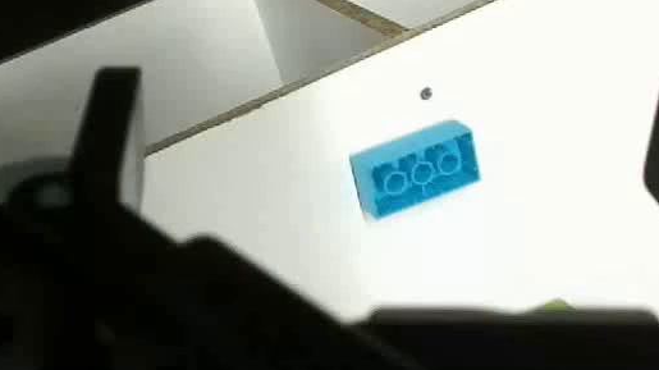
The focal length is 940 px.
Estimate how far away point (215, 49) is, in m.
0.789
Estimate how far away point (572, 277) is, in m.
0.572
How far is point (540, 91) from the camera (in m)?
0.535
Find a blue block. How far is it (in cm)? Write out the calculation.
Pixel: (419, 165)
Opposite edges: (357, 189), (473, 147)
Size in the image = sqrt((473 - 357)^2 + (189 - 147)^2) = 123 px
True size ≈ 7.0 cm
Distance from the camera = focal length * true size / size in the image = 940 * 7.0 / 123 = 53.5 cm
